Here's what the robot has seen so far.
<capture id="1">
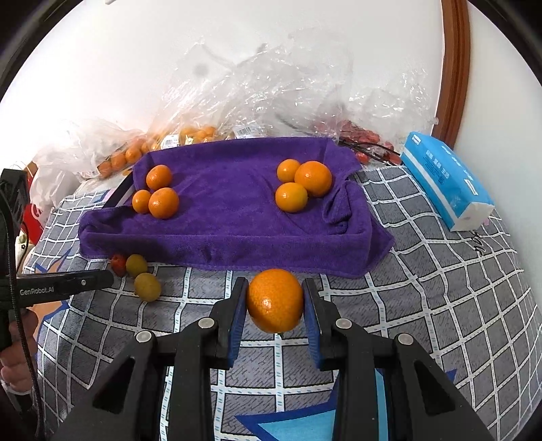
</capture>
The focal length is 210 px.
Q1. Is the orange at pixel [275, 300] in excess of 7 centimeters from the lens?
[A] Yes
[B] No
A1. A

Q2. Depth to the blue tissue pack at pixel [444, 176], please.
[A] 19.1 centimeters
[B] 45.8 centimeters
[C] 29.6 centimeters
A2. A

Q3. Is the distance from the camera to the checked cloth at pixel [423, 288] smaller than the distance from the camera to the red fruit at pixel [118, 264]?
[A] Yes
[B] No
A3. A

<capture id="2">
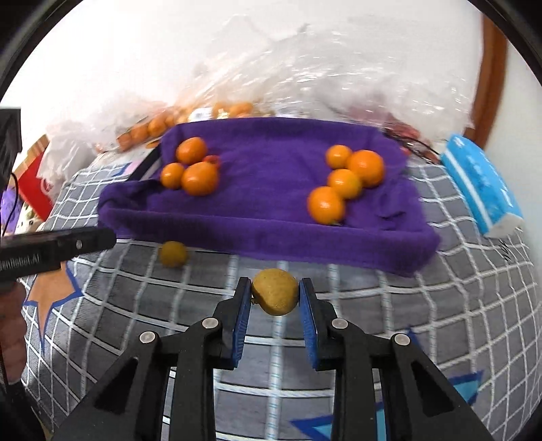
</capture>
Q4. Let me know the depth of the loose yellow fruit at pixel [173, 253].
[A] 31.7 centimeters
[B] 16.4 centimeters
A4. B

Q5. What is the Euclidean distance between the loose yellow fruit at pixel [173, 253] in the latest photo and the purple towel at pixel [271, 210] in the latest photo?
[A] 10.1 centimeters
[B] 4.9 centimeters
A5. A

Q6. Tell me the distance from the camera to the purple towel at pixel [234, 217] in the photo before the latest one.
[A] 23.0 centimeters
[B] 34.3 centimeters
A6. A

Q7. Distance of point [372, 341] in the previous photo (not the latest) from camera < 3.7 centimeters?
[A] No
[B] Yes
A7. A

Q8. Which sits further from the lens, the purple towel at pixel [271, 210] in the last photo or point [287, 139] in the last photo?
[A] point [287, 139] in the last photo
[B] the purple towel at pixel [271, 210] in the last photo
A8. A

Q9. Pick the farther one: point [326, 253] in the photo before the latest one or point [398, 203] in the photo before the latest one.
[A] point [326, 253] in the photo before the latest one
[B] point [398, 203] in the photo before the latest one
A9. B

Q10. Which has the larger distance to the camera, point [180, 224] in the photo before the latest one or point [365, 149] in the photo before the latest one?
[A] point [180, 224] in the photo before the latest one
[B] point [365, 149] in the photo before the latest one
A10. B

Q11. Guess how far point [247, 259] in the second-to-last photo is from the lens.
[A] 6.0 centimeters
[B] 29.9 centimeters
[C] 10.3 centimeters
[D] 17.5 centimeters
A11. D

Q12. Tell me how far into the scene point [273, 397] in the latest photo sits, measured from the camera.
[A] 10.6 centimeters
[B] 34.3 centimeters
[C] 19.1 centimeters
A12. A

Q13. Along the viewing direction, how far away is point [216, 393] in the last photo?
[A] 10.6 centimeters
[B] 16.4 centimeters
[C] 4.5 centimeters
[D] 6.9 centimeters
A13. A

